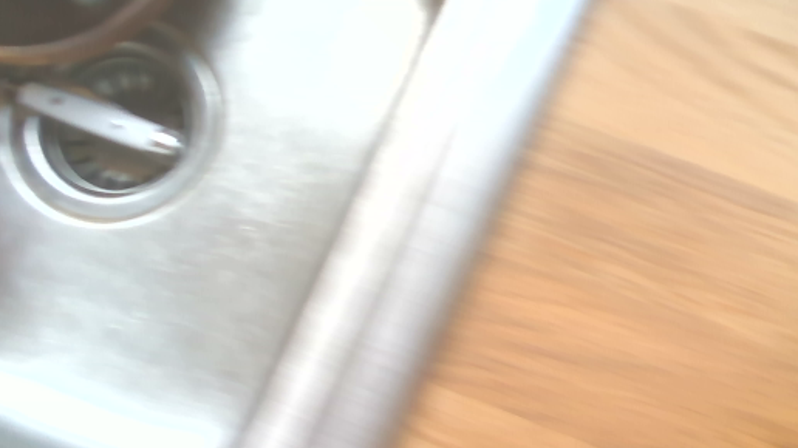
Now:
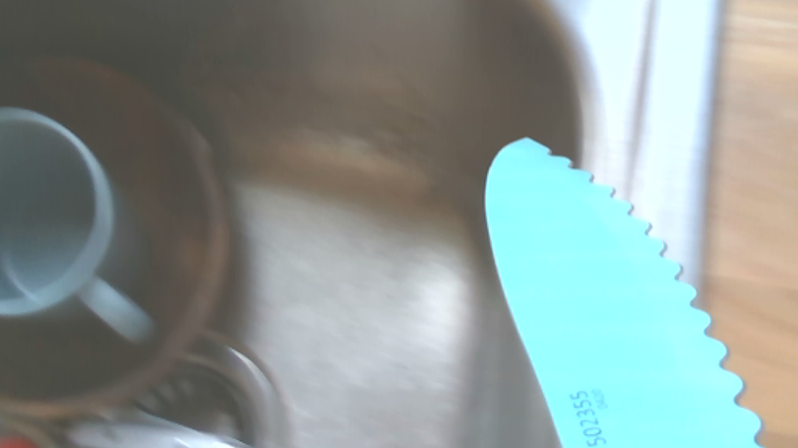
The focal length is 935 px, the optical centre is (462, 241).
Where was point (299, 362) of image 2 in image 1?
[244, 75]
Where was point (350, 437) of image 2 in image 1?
[280, 153]
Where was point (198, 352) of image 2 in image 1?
[152, 49]
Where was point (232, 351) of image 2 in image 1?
[183, 53]
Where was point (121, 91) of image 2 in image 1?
out of view
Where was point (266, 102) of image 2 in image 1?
out of view
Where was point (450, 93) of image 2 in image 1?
out of view
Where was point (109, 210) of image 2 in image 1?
out of view
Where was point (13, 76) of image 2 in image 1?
out of view
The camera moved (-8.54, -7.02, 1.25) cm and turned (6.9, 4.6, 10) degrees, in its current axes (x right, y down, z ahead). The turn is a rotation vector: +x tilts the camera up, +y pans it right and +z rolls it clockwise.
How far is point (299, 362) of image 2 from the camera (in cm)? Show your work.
Match in image 1: (244, 75)
Lens distortion: small
Corrected for the turn = (244, 75) rotated by (-6.9, -4.6, -10) degrees = (150, 233)
Disparity in x = 150 - 299 = -149 px
Pixels from centre = 150 - 462 = -312 px
Depth = (focal length * move right - pixels from centre * move ahead) / disparity = (935 * (-8.54) - (-312) * 1.25) / (-149) = (-7984.9 - (-390)) / (-149) = -7594.9 / (-149) = 51.0 cm
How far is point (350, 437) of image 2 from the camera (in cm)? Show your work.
Match in image 1: (280, 153)
Lens distortion: small
Corrected for the turn = (280, 153) rotated by (-6.9, -4.6, -10) degrees = (198, 305)
Disparity in x = 198 - 350 = -152 px
Pixels from centre = 198 - 462 = -264 px
Depth = (focal length * move right - pixels from centre * move ahead) / disparity = (935 * (-8.54) - (-264) * 1.25) / (-152) = (-7984.9 - (-330)) / (-152) = -7654.9 / (-152) = 50.4 cm
